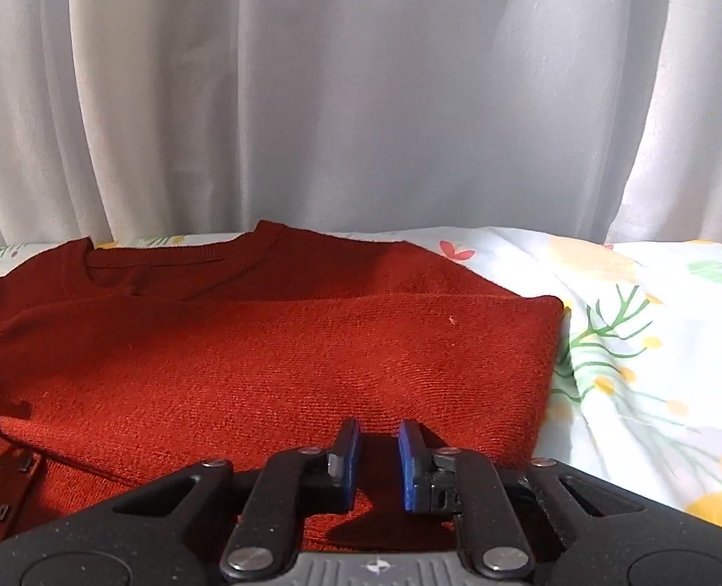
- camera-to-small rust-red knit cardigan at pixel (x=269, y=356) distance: 204mm
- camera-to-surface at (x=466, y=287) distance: 252mm
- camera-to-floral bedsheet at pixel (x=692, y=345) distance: 211mm
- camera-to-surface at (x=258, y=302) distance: 243mm
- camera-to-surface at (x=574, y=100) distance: 347mm
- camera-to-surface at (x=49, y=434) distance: 165mm
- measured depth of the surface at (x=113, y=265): 302mm
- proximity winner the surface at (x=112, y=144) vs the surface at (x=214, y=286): The surface at (x=214, y=286)
